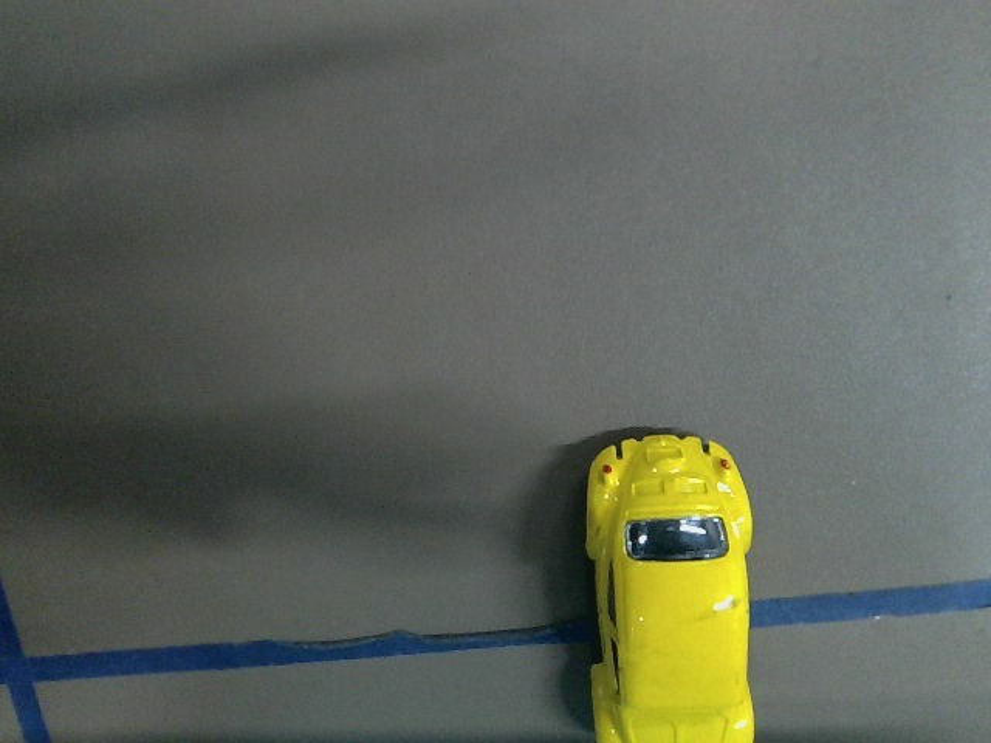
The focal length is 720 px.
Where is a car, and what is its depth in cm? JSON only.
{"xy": [669, 534], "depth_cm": 18.9}
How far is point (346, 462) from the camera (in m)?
0.227
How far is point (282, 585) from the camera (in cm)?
23.8
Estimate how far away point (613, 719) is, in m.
0.213
